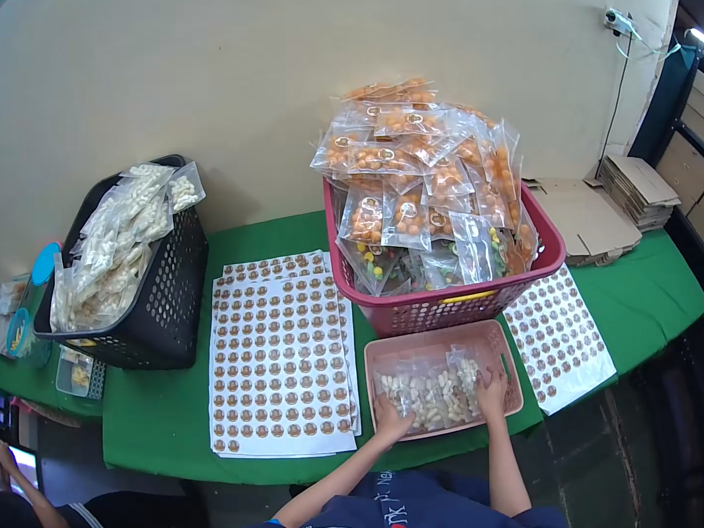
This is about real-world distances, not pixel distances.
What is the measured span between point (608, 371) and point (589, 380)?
0.281 ft

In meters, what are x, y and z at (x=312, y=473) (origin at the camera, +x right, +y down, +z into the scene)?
(-0.093, 0.458, 0.540)

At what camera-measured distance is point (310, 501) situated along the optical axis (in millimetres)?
332

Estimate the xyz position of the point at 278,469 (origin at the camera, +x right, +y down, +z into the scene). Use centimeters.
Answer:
(-17.0, 45.4, 54.0)

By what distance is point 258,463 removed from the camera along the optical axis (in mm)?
544

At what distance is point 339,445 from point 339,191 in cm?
55.3

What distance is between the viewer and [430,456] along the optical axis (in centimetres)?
54.0

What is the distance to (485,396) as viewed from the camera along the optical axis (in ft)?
1.65

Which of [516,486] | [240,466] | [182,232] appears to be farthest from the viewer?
[182,232]

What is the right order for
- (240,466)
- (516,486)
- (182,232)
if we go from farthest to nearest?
(182,232), (240,466), (516,486)

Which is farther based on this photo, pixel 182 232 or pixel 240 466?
pixel 182 232

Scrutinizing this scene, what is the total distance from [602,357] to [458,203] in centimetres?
64.9

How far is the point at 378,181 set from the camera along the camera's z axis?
2.058 ft

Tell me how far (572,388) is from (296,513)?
711 mm

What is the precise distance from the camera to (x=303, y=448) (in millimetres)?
568

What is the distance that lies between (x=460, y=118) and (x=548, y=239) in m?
0.33

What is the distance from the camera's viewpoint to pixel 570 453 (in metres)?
1.02

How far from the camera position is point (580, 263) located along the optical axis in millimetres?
782

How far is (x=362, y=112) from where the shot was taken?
634 millimetres

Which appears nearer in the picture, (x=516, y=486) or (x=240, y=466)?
(x=516, y=486)

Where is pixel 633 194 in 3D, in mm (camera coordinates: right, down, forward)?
(1116, -275, 782)

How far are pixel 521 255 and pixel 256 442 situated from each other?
27.84 inches

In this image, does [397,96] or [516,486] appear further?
[397,96]
